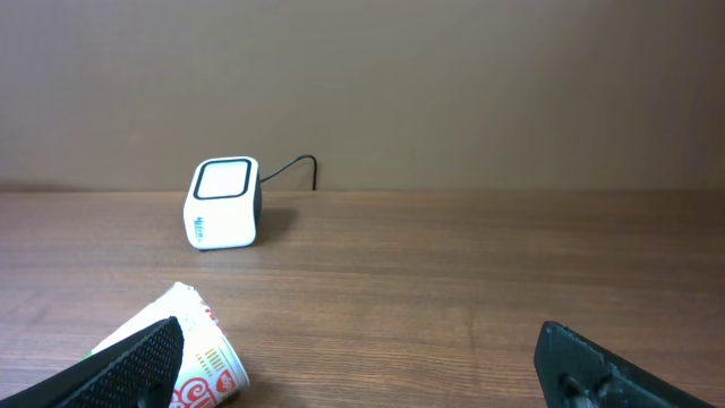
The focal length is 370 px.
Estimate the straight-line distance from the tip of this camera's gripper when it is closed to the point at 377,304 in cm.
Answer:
29.2

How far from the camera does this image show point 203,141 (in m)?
0.634

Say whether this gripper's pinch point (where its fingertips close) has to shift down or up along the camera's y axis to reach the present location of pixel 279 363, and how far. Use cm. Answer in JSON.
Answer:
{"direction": "down", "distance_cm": 10.3}

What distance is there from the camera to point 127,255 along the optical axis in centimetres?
48.2

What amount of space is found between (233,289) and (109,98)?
444mm

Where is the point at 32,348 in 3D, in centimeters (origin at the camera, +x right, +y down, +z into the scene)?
(-30.7, 13.7, 34.3)

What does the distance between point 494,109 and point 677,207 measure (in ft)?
1.008

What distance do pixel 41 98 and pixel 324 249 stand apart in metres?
0.577

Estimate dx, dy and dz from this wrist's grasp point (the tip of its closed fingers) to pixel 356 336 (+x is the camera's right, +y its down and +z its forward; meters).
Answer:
(-0.002, 0.088, 0.245)

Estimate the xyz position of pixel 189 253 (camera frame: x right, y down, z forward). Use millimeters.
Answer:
(-223, 66, 481)

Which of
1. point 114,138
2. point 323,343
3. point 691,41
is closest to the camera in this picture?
point 323,343

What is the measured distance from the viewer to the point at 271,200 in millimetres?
625

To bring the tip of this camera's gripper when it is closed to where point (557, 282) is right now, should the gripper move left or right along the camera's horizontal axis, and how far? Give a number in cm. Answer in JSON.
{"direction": "right", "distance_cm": 21.6}

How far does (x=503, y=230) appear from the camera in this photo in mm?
500

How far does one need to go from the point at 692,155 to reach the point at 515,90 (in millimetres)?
302

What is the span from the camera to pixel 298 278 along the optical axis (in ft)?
1.388

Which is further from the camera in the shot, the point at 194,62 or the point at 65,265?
the point at 194,62

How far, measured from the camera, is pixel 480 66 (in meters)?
0.541

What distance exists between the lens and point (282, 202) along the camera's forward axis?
613mm

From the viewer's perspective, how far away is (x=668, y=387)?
62 mm

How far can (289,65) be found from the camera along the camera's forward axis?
565 millimetres

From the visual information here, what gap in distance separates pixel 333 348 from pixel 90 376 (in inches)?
11.18

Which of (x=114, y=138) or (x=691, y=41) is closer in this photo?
(x=691, y=41)

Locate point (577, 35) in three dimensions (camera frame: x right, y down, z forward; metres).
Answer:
(0.307, -0.235, 0.512)

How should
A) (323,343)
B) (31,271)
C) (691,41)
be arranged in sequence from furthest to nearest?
(691,41) > (31,271) > (323,343)

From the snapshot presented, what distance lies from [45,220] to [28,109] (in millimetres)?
212

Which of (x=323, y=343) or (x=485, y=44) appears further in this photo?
(x=485, y=44)
